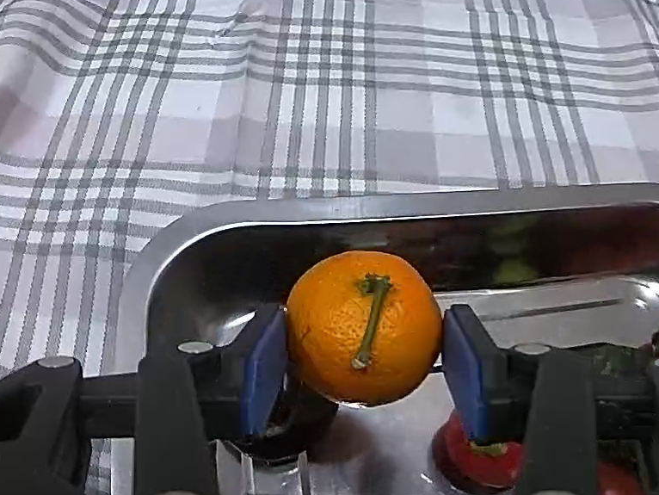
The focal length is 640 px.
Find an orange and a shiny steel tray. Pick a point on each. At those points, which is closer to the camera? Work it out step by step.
Orange: pixel (360, 313), depth ~ 14.5 cm
Shiny steel tray: pixel (566, 267), depth ~ 26.1 cm
Comparison: 14.5 < 26.1
Closer: orange
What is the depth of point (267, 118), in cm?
28.2
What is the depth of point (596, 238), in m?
0.256
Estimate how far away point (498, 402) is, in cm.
9.7
